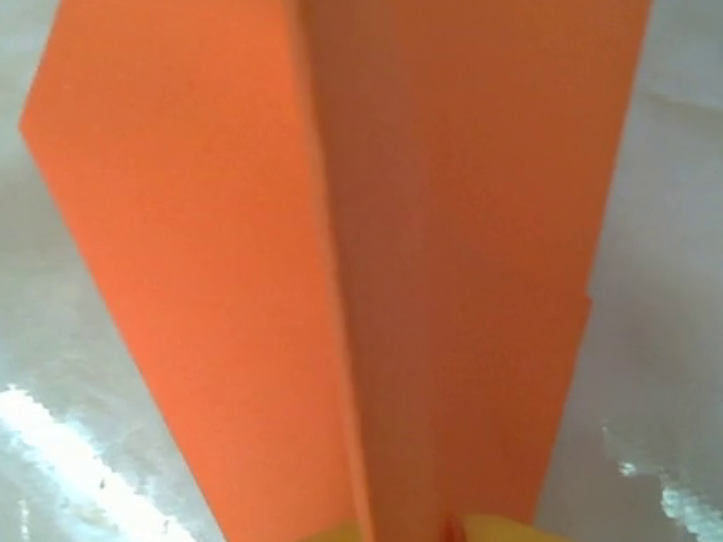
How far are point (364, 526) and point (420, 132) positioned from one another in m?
0.058

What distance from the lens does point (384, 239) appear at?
0.354 ft

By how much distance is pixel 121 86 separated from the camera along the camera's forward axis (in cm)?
12.0

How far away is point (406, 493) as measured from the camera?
10.4 cm

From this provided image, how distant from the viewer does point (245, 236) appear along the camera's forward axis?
0.113 meters

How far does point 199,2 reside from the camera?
11.8 centimetres

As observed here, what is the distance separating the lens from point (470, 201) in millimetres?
108

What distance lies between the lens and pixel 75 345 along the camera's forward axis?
0.388ft

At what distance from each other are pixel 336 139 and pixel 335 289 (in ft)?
0.074

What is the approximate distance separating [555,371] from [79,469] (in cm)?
7.6

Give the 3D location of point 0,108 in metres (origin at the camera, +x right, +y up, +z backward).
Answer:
(-0.059, 0.027, -0.124)

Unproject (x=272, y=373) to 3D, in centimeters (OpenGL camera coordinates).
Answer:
(-1.3, -1.5, -11.0)

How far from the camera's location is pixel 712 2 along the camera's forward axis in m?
0.104

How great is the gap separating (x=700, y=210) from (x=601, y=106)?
0.021m

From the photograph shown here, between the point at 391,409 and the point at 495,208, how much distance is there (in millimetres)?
34

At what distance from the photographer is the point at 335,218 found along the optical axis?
0.108m

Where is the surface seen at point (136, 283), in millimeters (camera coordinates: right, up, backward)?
(-35, -2, -117)

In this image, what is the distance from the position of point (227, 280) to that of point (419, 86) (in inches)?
1.65
